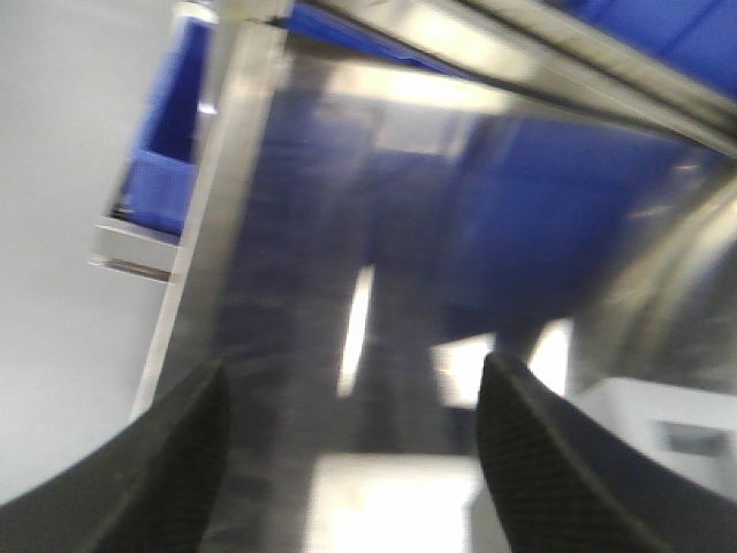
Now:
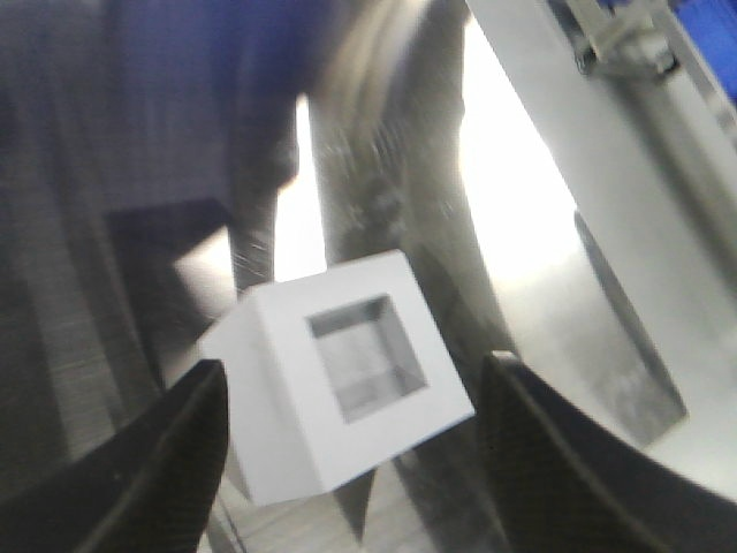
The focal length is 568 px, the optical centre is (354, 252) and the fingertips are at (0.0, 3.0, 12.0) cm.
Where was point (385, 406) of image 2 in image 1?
out of view
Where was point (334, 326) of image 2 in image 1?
[675, 447]
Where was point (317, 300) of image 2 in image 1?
[669, 409]
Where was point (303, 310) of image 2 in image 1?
[658, 413]
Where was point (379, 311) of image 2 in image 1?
[715, 449]
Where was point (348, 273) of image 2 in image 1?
[698, 399]
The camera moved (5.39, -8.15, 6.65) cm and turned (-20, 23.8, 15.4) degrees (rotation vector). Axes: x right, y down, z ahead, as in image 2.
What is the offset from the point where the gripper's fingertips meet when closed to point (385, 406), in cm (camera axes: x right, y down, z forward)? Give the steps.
Same point in image 1: out of view, so can't triangulate
Depth: about 25.3 cm
Right of the camera = (x - centre x) * depth / focal length = (385 - 354) * 25.3 / 568 = 1.4 cm
Down from the camera = (y - centre y) * depth / focal length = (406 - 252) * 25.3 / 568 = 6.9 cm
From the fingertips = (right, down, depth) - fingertips = (1.4, 6.9, 25.3) - (0.0, 3.0, 12.0) = (1.4, 3.9, 13.3) cm
If I closed now, would that point be between the fingertips? no
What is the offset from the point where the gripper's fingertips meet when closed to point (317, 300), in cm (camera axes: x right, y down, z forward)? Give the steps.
Same point in image 1: (669, 409)
Lens distortion: small
Corrected for the turn = (669, 409) rotated by (20, -23.8, -15.4) degrees = (405, 152)
Disparity in y = 152 - 300 = -148 px
Pixels from centre = 152 - 252 = -100 px
Depth = (focal length * move down - pixels from centre * move ahead) / disparity = (568 * (-8.15) - (-100) * 6.65) / (-148) = (-4629.2 - (-665)) / (-148) = -3964.2 / (-148) = 26.8 cm
Right of the camera = (x - centre x) * depth / focal length = (317 - 354) * 26.8 / 568 = -1.7 cm
Down from the camera = (y - centre y) * depth / focal length = (300 - 252) * 26.8 / 568 = 2.3 cm
From the fingertips = (right, down, depth) - fingertips = (-1.7, 2.3, 26.8) - (0.0, 3.0, 12.0) = (-1.7, -0.7, 14.8) cm
If I closed now, would that point be between the fingertips? no
